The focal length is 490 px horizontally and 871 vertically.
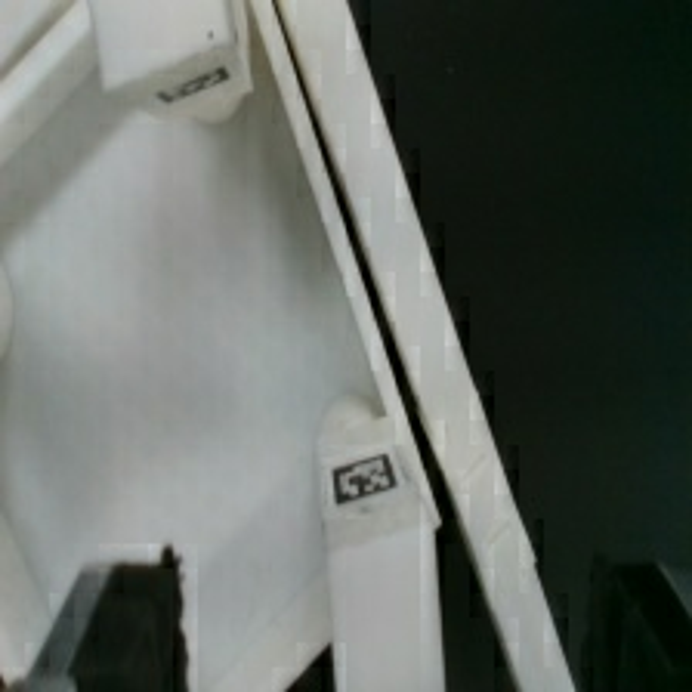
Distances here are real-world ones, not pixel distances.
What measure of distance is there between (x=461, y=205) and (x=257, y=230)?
0.089 metres

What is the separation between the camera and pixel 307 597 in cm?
21.6

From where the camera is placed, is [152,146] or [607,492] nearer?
[152,146]

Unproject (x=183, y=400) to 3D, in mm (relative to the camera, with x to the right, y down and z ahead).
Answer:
(-71, 14, 209)

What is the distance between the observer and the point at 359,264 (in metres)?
0.202

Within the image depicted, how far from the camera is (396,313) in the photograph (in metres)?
0.189

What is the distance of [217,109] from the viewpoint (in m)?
0.177

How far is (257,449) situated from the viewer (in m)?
0.214

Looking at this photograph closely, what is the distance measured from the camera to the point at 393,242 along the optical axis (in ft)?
0.612

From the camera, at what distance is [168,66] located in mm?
116

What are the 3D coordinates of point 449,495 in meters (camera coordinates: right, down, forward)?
(0.042, 0.037, 0.206)

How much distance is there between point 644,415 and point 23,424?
0.280 meters

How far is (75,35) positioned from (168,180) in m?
0.043

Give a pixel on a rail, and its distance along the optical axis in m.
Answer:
(387,248), 0.187 m

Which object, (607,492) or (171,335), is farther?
(607,492)

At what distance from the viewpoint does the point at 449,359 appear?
194 mm

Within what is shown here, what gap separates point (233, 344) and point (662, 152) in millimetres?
201
